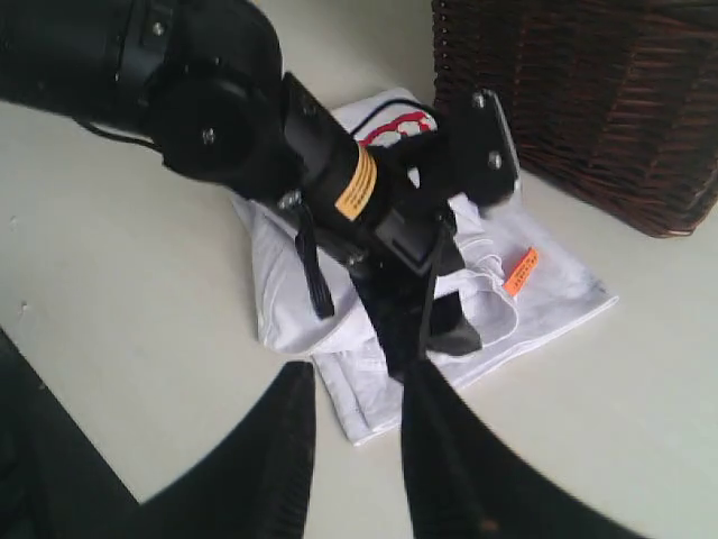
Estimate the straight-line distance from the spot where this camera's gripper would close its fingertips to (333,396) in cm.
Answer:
36.1

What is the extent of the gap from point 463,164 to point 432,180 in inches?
0.82

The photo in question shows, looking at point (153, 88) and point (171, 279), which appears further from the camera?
point (171, 279)

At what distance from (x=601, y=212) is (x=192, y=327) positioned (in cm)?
40.3

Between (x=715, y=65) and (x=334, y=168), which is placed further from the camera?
(x=715, y=65)

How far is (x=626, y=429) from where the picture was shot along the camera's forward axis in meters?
0.424

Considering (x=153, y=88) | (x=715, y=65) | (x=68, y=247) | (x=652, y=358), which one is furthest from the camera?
(x=68, y=247)

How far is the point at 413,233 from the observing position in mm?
305

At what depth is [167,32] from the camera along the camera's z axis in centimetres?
21.8

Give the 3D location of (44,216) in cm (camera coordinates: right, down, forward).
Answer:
(-35.1, -3.3, 62.6)

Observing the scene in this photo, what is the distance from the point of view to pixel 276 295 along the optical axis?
52.3 centimetres

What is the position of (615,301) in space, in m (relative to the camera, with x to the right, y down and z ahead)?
(0.222, 0.048, 0.480)

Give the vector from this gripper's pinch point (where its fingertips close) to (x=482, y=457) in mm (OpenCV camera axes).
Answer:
(16, -3, -40)

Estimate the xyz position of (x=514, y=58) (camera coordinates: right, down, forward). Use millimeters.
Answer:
(135, -161, 479)

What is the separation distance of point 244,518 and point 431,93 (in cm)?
62.6

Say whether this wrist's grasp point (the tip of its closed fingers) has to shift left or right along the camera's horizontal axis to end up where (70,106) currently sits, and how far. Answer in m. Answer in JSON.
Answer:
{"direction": "left", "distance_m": 0.116}

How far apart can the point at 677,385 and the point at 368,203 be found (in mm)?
312

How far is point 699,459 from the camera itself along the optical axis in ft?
1.335

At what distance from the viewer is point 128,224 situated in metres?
0.602

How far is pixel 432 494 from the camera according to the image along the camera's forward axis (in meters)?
0.087

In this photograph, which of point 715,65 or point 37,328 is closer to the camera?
point 715,65

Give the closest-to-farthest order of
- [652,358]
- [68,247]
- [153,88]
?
[153,88], [652,358], [68,247]

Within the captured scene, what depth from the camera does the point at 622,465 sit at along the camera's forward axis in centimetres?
41.2

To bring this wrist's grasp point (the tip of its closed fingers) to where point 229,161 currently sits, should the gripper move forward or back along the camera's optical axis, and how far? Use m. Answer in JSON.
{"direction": "forward", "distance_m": 0.123}

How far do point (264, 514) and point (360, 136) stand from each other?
0.571 m

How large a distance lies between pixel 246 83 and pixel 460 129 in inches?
4.41

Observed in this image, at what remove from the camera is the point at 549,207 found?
54.0cm
